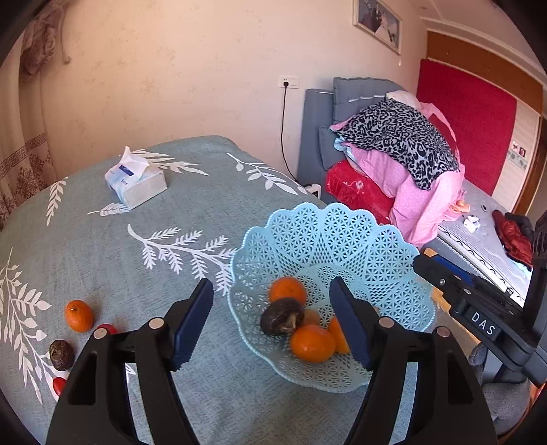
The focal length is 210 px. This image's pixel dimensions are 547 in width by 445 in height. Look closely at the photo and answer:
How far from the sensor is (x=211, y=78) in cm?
93.7

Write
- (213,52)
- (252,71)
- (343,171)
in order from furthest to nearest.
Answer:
1. (343,171)
2. (252,71)
3. (213,52)

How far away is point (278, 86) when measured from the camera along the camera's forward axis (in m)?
1.199

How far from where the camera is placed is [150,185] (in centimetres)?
33.5

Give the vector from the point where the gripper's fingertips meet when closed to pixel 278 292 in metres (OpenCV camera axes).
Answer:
(0.007, 0.030, 0.068)

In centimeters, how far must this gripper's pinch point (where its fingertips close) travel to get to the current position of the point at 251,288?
8.3

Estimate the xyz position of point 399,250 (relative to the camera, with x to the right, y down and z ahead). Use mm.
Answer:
(160, 30, 225)

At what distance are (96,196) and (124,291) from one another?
283 mm

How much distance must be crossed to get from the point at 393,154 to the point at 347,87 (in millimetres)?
635

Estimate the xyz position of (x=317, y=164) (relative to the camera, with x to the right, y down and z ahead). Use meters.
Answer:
(0.353, -0.470, 1.544)

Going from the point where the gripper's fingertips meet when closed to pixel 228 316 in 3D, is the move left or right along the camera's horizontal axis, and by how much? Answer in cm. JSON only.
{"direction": "left", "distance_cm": 4.5}

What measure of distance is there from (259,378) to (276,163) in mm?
1566

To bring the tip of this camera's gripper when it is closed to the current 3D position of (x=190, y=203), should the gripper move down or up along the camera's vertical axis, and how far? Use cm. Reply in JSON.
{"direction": "up", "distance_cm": 7.5}

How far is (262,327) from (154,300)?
0.135m

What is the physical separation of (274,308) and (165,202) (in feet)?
0.915

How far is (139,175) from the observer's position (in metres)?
0.315

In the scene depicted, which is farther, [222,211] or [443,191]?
[443,191]

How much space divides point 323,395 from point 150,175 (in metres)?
0.410

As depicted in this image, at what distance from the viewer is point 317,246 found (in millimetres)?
269

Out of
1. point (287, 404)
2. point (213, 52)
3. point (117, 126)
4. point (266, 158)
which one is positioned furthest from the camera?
point (266, 158)

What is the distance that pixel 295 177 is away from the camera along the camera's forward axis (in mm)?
1780

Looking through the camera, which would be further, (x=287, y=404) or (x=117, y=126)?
(x=117, y=126)

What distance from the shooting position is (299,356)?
152mm

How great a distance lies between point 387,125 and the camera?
1165 millimetres

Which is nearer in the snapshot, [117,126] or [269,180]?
[269,180]

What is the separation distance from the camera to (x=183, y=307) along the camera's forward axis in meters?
0.083

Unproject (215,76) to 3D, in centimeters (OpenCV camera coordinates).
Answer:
(-31.3, -84.8, 94.3)
